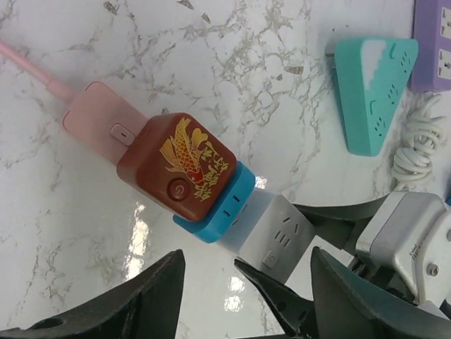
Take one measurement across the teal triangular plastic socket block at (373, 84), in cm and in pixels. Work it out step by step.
Physical size ≈ 12.5 cm
Endpoints: (369, 156), (377, 36)
Size in the image = sqrt((377 - 369)^2 + (156 - 36)^2) = 120 px
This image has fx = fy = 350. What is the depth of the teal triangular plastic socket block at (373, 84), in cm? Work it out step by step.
Distance from the camera = focal length * physical size / size in the image = 350 * 12.5 / 120 = 36.5 cm
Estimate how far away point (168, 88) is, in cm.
29.0
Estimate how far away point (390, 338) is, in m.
0.064
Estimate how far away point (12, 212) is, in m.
0.246
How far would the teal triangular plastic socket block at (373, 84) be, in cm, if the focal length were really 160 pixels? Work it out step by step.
Distance from the camera = focal length * physical size / size in the image = 160 * 12.5 / 120 = 16.7 cm
